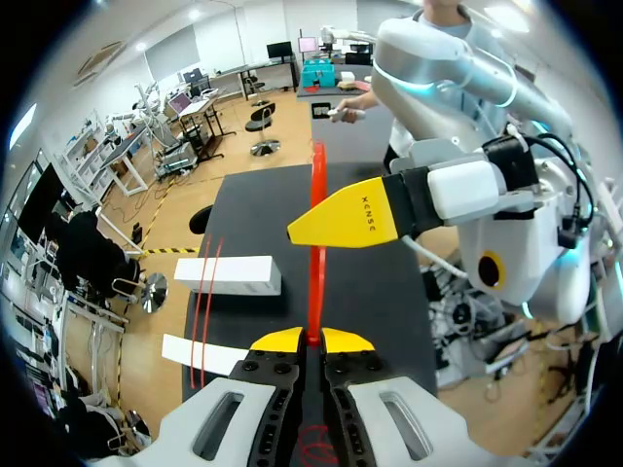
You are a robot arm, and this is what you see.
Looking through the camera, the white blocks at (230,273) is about 1.5 feet away.
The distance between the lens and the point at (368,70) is 6.2 feet.
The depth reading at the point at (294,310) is 1.7 feet.
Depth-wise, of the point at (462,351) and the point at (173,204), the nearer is the point at (462,351).
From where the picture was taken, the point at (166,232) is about 5.6 feet away.
